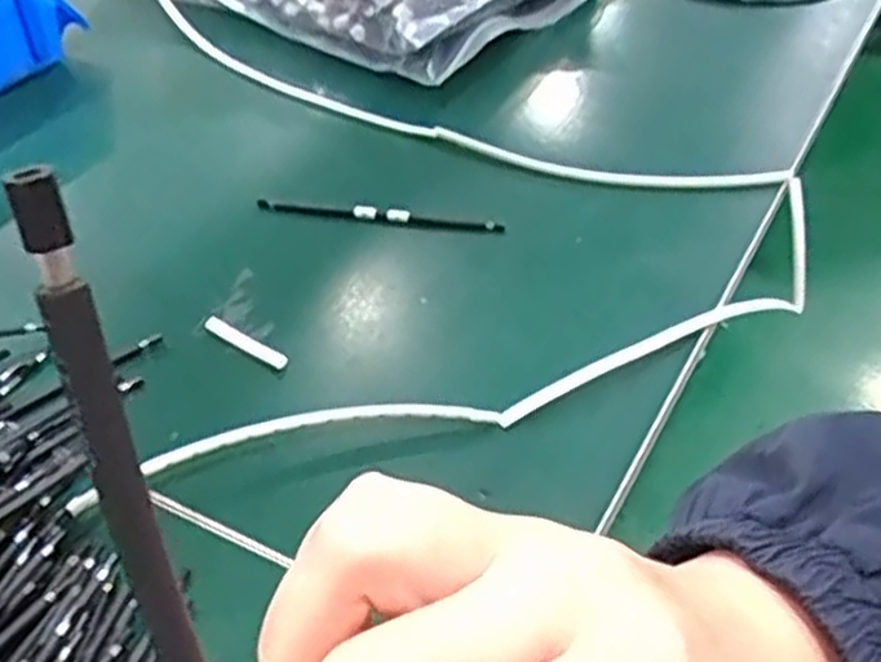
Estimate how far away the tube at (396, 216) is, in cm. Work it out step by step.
Edge pixels: (257, 202), (505, 230)
Actual span: about 16.2 cm
Span in the image = sqrt((505 - 257)^2 + (230 - 202)^2) = 250 px
Focal length: about 940 px
Distance from the camera = focal length * actual span / span in the image = 940 * 16.2 / 250 = 60.9 cm
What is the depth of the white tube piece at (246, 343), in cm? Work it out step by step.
Edge pixels: (205, 321), (286, 367)
Actual span: about 5.2 cm
Span in the image = sqrt((286 - 205)^2 + (367 - 321)^2) = 93 px
Distance from the camera = focal length * actual span / span in the image = 940 * 5.2 / 93 = 52.6 cm
